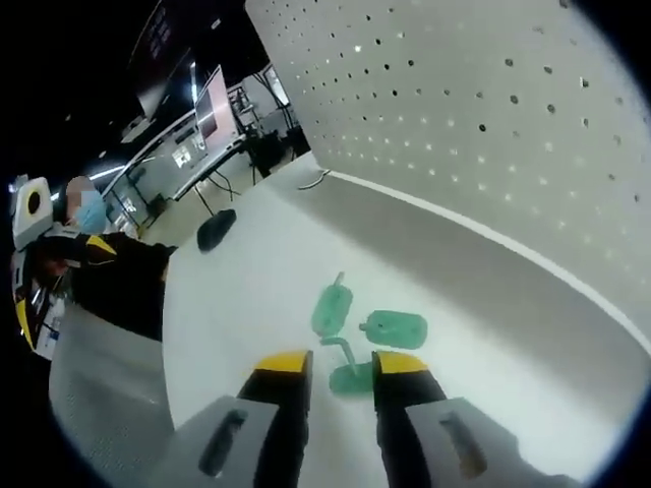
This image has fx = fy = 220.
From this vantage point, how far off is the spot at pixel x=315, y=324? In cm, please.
From the viewpoint of this photo, the spot at pixel x=315, y=324 is 17 centimetres away.

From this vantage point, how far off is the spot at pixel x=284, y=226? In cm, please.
From the viewpoint of this photo, the spot at pixel x=284, y=226 is 29 centimetres away.

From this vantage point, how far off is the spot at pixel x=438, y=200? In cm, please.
From the viewpoint of this photo, the spot at pixel x=438, y=200 is 20 centimetres away.

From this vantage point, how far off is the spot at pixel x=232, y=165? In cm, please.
From the viewpoint of this photo, the spot at pixel x=232, y=165 is 316 centimetres away.

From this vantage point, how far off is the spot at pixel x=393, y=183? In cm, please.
From the viewpoint of this photo, the spot at pixel x=393, y=183 is 24 centimetres away.

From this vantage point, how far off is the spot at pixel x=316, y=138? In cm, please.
From the viewpoint of this photo, the spot at pixel x=316, y=138 is 31 centimetres away.

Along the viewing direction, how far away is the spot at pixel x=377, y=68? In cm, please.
From where the picture was taken, the spot at pixel x=377, y=68 is about 14 centimetres away.

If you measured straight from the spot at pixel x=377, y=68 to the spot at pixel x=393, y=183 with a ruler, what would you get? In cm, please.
The direct distance between the spot at pixel x=377, y=68 and the spot at pixel x=393, y=183 works out to 13 centimetres.

